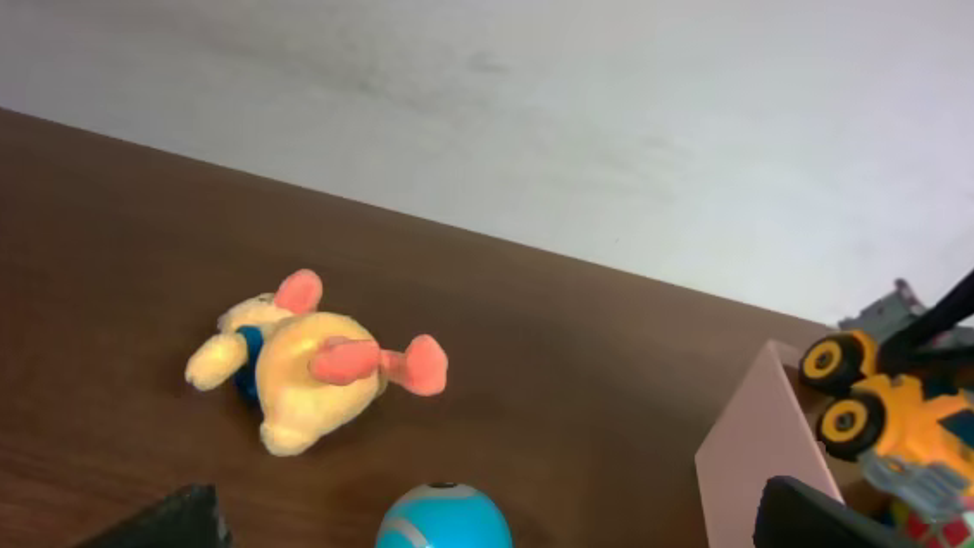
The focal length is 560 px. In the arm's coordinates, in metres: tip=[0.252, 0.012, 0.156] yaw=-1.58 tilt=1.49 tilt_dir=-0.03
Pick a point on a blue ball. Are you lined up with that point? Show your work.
Blue ball: pixel (443, 536)
Where the gripper would land if it went straight down: below the picture
Offset right in the picture ~ 0.007 m
Offset up in the picture ~ 0.077 m
Picture right, in the arm's axes = (cos(yaw), sin(yaw)) = (cos(-1.58), sin(-1.58)) = (-0.009, -1.000)
Picture up, in the arm's axes = (-sin(yaw), cos(yaw)) = (1.000, -0.009)
Move = offset right * picture right + offset up * picture up = 0.007 * (-0.009, -1.000) + 0.077 * (1.000, -0.009) = (0.077, -0.008) m
Target = tip + move = (0.252, 0.012) + (0.077, -0.008) = (0.329, 0.004) m
Distance to move = sqrt(0.077**2 + (-0.008)**2) = 0.077 m
Lined up (within 0.02 m)? 0.077 >= 0.02, so no
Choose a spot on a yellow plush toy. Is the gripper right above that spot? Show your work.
Yellow plush toy: pixel (305, 361)
Where the gripper would land if it went straight down: below the picture
Offset right in the picture ~ -0.070 m
Offset up in the picture ~ 0.160 m
Picture right, in the arm's axes = (cos(yaw), sin(yaw)) = (cos(-1.58), sin(-1.58)) = (-0.009, -1.000)
Picture up, in the arm's axes = (-sin(yaw), cos(yaw)) = (1.000, -0.009)
Move = offset right * picture right + offset up * picture up = -0.070 * (-0.009, -1.000) + 0.160 * (1.000, -0.009) = (0.161, 0.069) m
Target = tip + move = (0.252, 0.012) + (0.161, 0.069) = (0.413, 0.081) m
Distance to move = sqrt(0.161**2 + 0.069**2) = 0.175 m
Lined up (within 0.02 m)? 0.175 >= 0.02, so no
